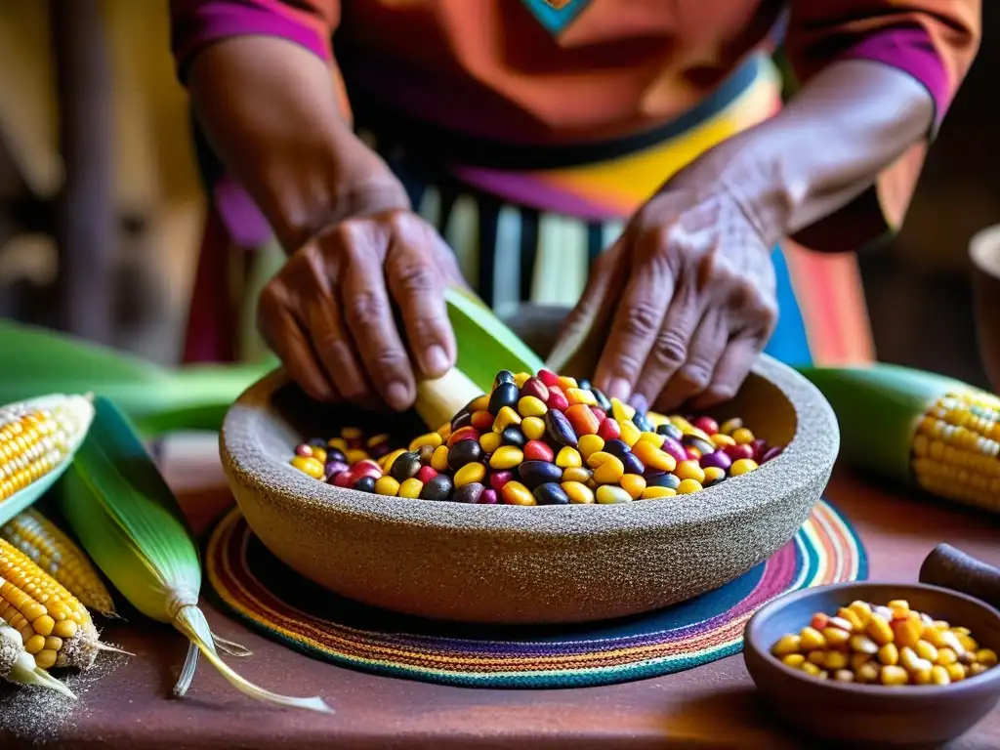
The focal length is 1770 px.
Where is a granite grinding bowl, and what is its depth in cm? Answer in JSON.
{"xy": [525, 536], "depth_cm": 79.1}
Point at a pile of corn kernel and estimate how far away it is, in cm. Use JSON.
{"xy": [543, 450], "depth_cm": 87.6}
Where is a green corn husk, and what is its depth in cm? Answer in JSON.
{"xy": [146, 541], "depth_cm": 89.7}
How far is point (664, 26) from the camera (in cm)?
116.9
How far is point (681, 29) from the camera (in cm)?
117.6
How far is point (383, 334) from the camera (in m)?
0.981
